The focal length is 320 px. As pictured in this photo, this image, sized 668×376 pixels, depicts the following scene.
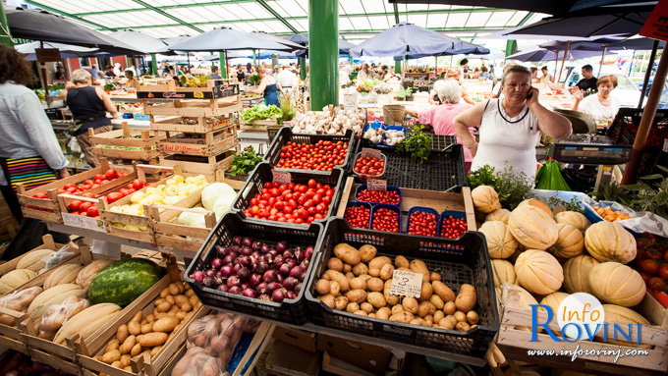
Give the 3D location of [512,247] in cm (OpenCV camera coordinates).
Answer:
(104, 35, 185)

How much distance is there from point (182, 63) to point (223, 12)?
16876mm

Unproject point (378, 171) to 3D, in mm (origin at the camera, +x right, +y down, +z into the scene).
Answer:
(373, -139, 2635)

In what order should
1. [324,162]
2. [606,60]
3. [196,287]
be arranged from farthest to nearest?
1. [606,60]
2. [324,162]
3. [196,287]

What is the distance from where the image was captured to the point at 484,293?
157 cm

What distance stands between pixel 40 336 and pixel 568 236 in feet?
11.6

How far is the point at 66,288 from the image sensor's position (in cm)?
258

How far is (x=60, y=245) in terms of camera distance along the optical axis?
130 inches

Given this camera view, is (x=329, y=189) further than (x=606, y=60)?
No

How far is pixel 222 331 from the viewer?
7.13ft

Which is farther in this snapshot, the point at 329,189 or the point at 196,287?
the point at 329,189

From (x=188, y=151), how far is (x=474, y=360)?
3499mm

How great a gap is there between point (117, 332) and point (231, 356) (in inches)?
32.2

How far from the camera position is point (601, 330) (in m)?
1.38

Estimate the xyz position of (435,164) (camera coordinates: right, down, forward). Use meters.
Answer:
(0.90, -0.21, 2.81)

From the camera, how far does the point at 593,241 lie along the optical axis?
1681 mm

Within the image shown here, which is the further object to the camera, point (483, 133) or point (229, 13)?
point (229, 13)

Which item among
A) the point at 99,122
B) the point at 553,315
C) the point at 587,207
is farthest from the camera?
the point at 99,122

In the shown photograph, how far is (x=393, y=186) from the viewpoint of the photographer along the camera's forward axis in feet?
8.40

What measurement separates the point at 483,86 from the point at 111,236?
40.0ft

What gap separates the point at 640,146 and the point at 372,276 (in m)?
2.58

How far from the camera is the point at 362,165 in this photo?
273 cm

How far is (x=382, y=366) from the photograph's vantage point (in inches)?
88.7
